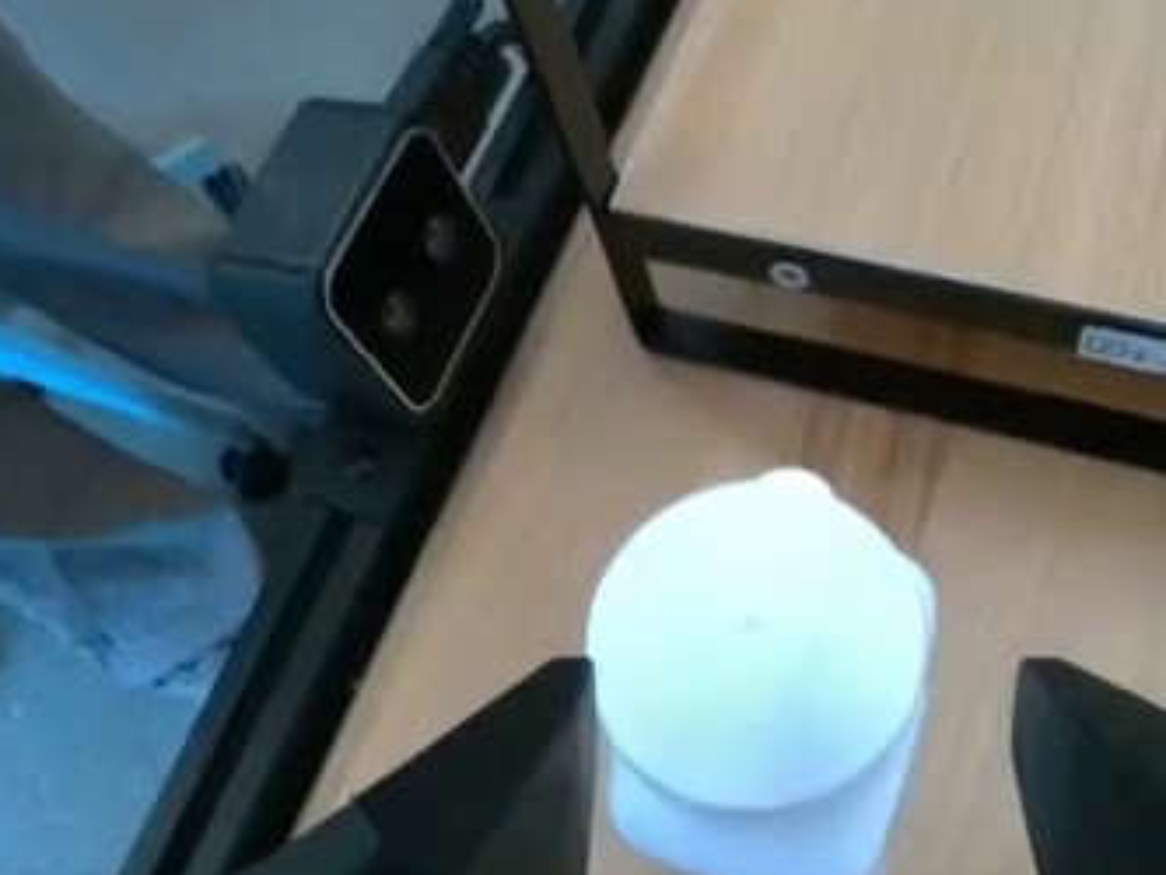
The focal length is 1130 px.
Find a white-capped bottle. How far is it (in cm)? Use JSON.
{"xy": [758, 663], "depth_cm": 12.5}
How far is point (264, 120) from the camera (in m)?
1.407
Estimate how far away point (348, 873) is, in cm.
6.5
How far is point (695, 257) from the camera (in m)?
0.204
